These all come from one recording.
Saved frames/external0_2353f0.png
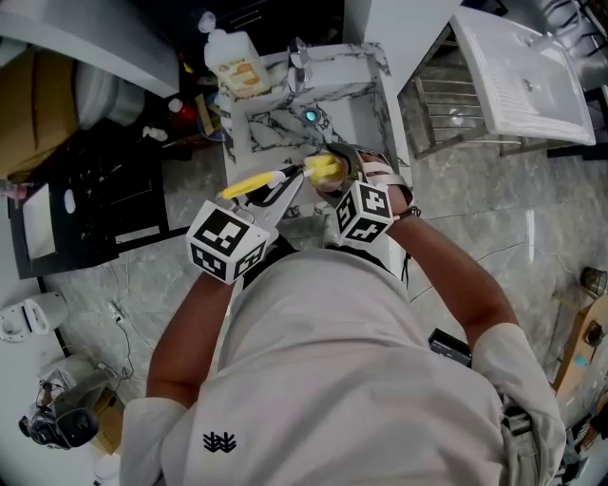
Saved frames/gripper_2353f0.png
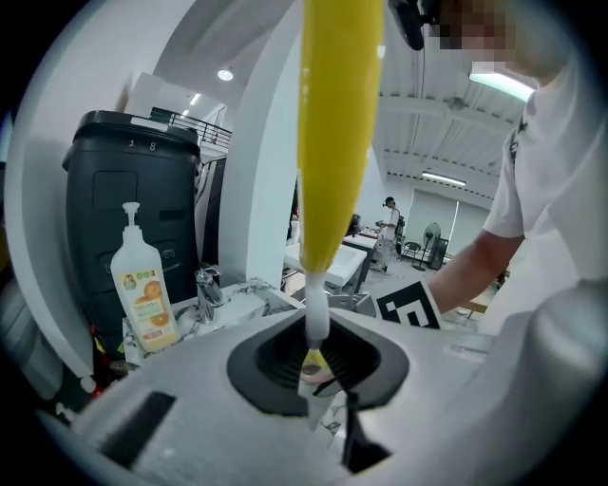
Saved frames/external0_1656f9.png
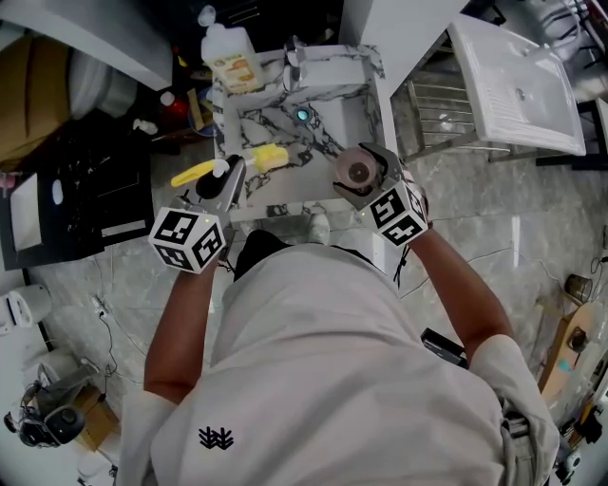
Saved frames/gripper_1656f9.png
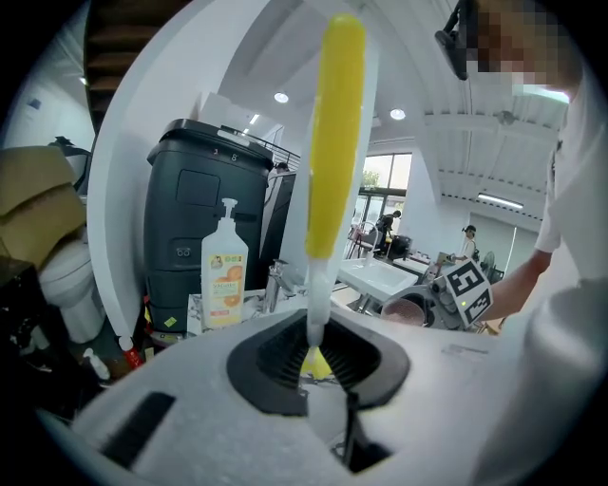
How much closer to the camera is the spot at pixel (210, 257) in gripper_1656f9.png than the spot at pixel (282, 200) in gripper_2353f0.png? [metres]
0.30 meters

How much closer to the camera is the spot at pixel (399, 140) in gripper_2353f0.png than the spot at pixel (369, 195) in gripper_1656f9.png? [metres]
2.85 meters

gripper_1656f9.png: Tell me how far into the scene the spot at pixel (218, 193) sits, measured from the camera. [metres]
0.51 meters

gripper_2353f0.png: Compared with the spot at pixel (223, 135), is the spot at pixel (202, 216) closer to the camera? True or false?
True

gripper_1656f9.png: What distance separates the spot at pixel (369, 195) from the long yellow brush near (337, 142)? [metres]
5.92 meters

